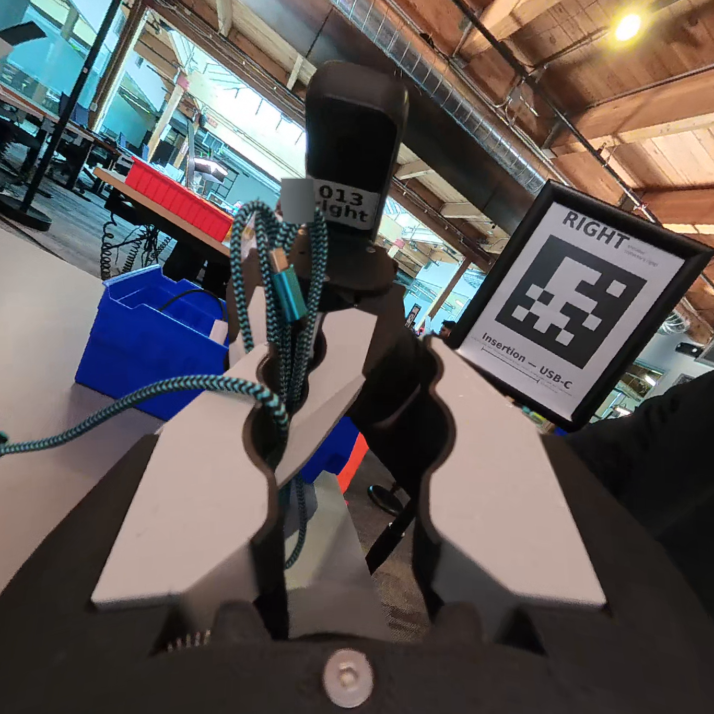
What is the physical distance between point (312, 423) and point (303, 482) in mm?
324

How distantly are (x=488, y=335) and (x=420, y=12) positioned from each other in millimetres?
4344

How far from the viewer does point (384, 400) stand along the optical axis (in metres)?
0.314

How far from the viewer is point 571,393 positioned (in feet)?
2.115

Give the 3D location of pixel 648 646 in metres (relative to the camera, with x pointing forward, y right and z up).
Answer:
(0.054, 0.038, -0.039)

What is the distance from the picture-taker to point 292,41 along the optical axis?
3.886 metres

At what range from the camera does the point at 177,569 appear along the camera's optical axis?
0.062 m

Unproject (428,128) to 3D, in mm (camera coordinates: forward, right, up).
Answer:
(4304, 690, 2197)

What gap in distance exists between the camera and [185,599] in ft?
0.192

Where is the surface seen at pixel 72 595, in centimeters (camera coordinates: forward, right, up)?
(5.8, -4.2, -3.5)

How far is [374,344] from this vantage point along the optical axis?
0.201 m

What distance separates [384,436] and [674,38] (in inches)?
161.56

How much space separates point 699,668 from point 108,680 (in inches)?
2.94

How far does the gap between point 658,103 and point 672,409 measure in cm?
402.4

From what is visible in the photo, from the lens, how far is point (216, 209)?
1725 millimetres

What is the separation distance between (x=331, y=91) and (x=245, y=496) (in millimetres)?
177

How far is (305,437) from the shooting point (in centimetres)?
16.3

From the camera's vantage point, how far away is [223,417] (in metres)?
0.095
